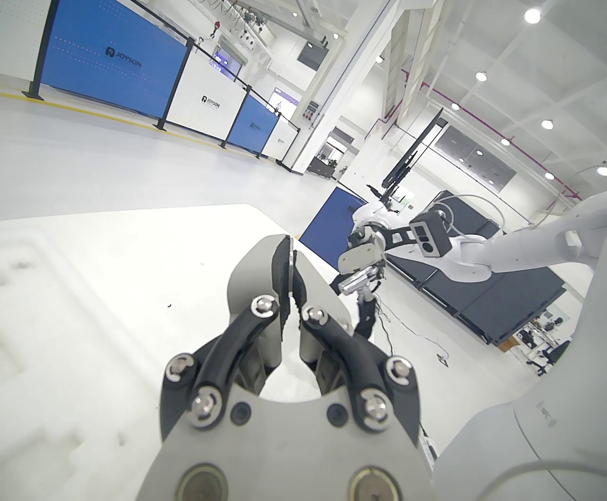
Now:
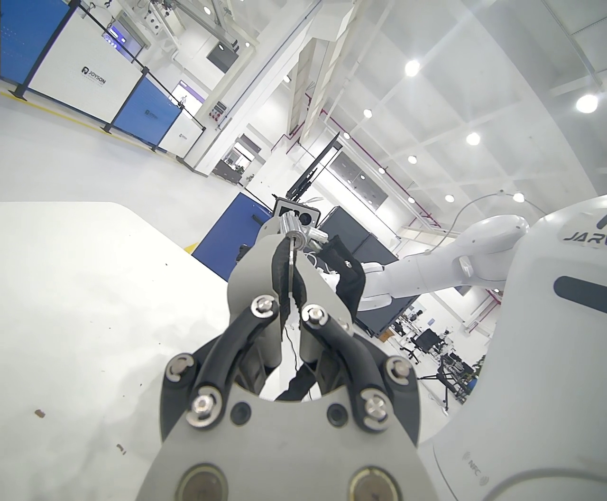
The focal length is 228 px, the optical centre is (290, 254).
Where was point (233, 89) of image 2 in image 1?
[325, 85]
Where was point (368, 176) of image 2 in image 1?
[487, 151]
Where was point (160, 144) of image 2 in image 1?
[263, 151]
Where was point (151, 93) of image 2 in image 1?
[253, 107]
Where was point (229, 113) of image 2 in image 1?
[322, 109]
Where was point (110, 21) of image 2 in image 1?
[214, 48]
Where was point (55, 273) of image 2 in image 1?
[224, 251]
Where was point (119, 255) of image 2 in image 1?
[254, 242]
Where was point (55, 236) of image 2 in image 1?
[219, 229]
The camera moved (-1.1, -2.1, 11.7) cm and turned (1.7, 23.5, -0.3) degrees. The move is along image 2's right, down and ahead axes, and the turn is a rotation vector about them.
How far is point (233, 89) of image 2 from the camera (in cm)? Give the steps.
Match in image 1: (325, 85)
Lens distortion: small
With the camera's turn undone = (325, 85) rotated by (-1.7, -23.5, 0.3) degrees = (231, 92)
Disparity in y = 92 - 89 = 3 px, too small to triangulate
Depth ≈ 535.9 cm
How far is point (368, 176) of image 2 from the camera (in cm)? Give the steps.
Match in image 1: (487, 151)
Lens distortion: too large to triangulate
Depth ≈ 738.1 cm
